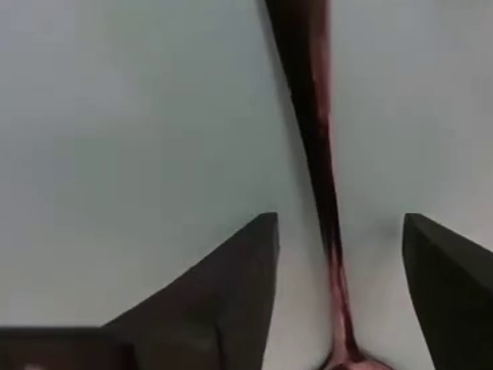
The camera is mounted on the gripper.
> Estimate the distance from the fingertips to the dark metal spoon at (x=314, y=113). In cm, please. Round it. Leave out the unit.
3
